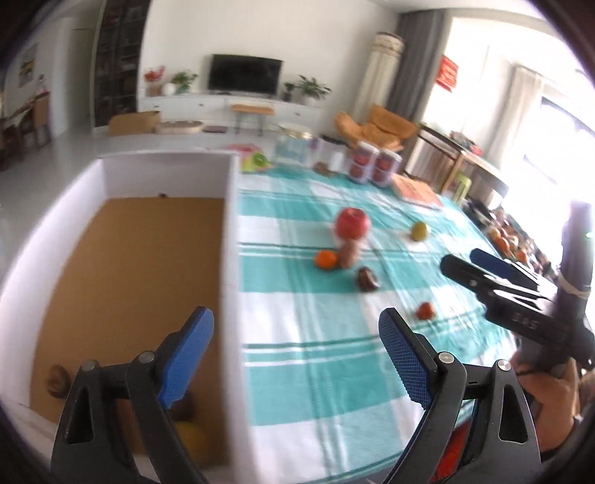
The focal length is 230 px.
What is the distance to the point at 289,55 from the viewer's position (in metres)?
2.075

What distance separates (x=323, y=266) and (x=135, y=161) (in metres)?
0.402

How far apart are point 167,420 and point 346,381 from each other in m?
0.244

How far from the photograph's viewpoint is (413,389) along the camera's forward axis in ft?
0.228

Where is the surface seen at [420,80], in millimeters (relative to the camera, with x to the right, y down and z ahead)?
(1413, -1869, 1796)

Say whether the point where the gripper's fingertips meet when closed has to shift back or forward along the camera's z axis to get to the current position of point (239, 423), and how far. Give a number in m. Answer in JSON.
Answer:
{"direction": "back", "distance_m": 0.020}

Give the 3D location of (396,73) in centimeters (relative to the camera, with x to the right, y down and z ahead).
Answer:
(126.3, -213.7, 204.2)

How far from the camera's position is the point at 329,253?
0.361 meters

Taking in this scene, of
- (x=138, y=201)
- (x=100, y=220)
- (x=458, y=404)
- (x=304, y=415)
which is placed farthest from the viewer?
(x=138, y=201)

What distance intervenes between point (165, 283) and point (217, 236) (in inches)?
4.75

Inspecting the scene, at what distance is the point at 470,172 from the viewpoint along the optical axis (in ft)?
7.965

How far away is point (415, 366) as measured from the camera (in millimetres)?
72

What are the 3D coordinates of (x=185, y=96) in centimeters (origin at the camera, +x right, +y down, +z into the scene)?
(-129.2, -175.8, 205.9)

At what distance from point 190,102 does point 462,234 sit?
9.401ft

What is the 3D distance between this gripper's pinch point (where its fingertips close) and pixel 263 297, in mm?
183

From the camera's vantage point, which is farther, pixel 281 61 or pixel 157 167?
pixel 281 61

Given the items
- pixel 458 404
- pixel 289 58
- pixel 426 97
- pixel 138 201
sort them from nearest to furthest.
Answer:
pixel 458 404 < pixel 138 201 < pixel 426 97 < pixel 289 58

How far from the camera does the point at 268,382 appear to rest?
0.729 feet

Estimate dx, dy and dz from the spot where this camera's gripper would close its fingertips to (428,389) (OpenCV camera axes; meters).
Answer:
(0.048, 0.017, -0.070)

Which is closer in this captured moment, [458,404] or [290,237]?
[458,404]

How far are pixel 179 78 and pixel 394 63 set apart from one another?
261.4cm

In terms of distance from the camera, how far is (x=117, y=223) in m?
0.323

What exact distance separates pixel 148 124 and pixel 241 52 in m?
1.369

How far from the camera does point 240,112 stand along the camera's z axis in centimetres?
234.7

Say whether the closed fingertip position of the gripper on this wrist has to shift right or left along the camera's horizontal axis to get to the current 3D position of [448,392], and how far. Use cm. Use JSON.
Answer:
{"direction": "right", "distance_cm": 5.1}

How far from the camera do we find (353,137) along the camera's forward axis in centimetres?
186.7

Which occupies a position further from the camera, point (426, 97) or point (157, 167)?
point (426, 97)
